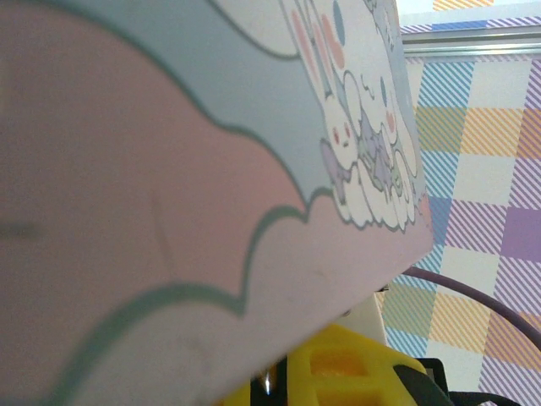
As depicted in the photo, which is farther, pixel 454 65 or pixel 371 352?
pixel 454 65

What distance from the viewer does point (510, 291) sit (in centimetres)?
57.2

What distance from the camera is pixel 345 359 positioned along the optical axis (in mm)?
68

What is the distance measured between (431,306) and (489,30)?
1.696 feet

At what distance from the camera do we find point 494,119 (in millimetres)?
607

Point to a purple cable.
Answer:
(473, 296)

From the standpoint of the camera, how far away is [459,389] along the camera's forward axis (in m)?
0.59

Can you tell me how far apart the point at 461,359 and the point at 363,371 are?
2.210 feet

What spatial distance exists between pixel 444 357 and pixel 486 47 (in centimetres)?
57.3

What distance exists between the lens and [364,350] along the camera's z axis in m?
0.07

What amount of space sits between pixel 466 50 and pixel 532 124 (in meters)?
0.18

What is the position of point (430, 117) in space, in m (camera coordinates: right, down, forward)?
(0.326, -0.170, 0.651)

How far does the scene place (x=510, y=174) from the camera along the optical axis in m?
0.59

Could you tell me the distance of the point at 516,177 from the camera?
58.4cm

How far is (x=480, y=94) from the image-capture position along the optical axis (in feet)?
2.04

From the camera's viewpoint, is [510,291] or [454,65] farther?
[454,65]

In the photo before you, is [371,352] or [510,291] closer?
[371,352]

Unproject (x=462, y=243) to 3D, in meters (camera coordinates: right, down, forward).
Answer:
(0.364, 0.072, 0.607)

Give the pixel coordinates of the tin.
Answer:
(169, 169)
